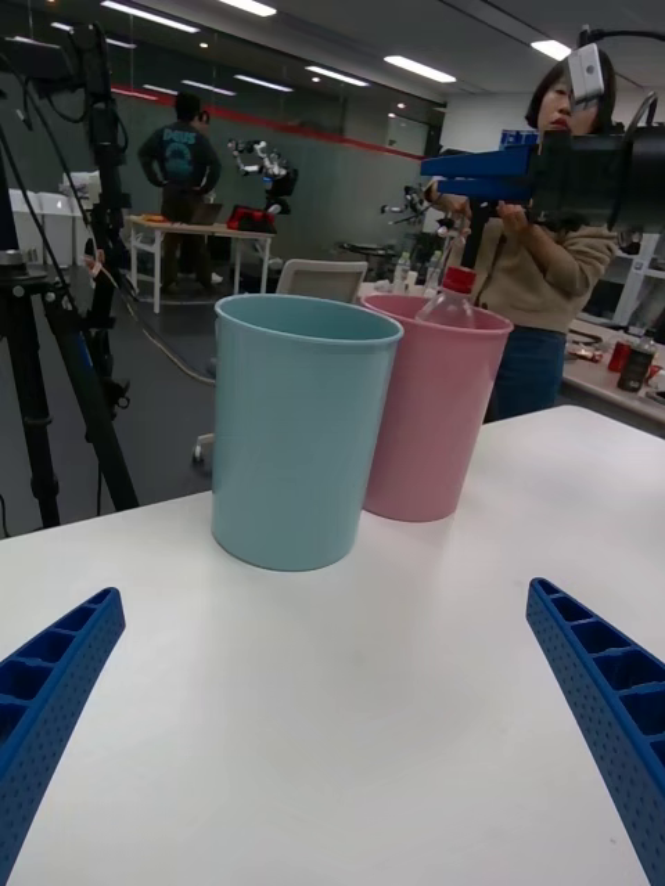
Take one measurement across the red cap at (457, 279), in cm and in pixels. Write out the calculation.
Physical size ≈ 2.8 cm
Edges: (445, 276), (473, 283)
Size in the image = √((473 − 445)² + (283 − 276)²) = 29 px
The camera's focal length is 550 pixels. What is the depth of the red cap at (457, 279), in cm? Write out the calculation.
Distance = focal length × physical size / size in the image = 550 × 2.8 / 29 = 53.1 cm
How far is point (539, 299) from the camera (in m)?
1.474
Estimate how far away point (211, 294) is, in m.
4.830
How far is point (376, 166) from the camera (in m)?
5.743
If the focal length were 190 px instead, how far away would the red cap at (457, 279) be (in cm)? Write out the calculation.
Distance = focal length × physical size / size in the image = 190 × 2.8 / 29 = 18.3 cm
